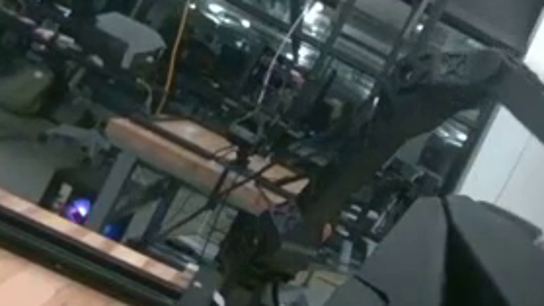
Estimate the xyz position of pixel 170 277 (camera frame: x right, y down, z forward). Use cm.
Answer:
(-12.7, 16.3, 88.1)

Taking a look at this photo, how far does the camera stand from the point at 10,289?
69.3 centimetres

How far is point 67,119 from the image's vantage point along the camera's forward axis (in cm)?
494.0

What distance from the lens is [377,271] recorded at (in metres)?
0.075

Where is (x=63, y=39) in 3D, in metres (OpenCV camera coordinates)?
(-1.414, -0.795, 4.667)

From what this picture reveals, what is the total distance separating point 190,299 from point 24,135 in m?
4.410

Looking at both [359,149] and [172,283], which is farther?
[172,283]

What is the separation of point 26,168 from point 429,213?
440.0 cm

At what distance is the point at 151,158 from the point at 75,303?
1339 millimetres

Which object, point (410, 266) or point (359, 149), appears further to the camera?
point (359, 149)

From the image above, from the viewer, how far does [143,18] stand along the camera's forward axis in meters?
4.879

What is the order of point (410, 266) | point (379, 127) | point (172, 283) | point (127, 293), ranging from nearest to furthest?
point (410, 266)
point (379, 127)
point (127, 293)
point (172, 283)

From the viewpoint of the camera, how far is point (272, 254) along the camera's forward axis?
754mm

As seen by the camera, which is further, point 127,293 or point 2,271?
point 127,293

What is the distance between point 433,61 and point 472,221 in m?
0.596

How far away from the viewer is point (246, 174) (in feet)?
7.086

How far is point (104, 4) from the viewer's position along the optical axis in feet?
15.814

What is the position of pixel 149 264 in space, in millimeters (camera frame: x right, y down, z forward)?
(-158, 147, 901)

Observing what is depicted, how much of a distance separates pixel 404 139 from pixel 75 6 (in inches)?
178.28

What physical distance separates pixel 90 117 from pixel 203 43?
0.983m

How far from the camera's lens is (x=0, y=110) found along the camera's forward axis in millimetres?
4895

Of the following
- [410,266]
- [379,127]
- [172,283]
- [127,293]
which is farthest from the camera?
[172,283]

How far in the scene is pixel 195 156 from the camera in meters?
2.087
